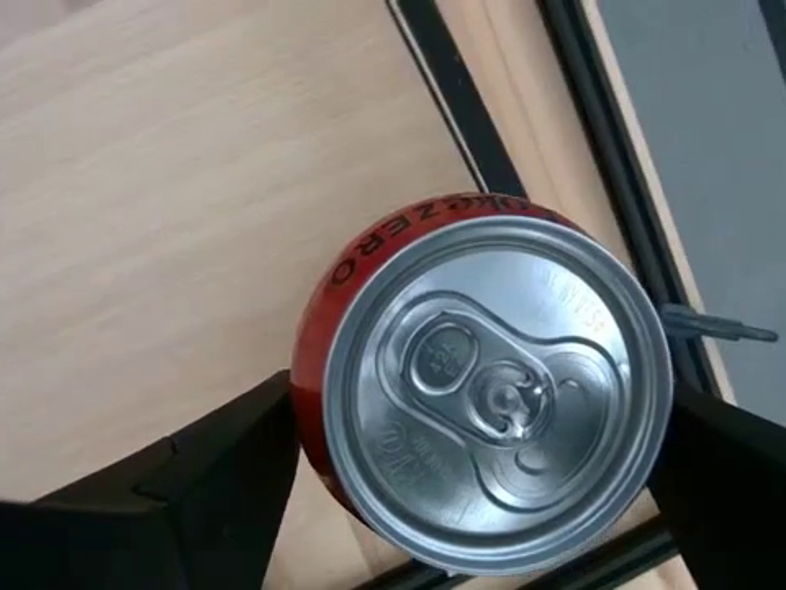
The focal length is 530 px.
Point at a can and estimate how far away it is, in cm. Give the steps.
Location: (482, 382)
Edge pixels: (368, 525), (595, 241)
Size in the image = √((595 - 368)² + (525 - 241)²) = 364 px
Actual size ≈ 5.5 cm
Distance = focal length · actual size / size in the image = 530 · 5.5 / 364 = 8.0 cm
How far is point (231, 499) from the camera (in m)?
0.074
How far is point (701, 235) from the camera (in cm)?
107.0
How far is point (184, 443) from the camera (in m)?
0.073
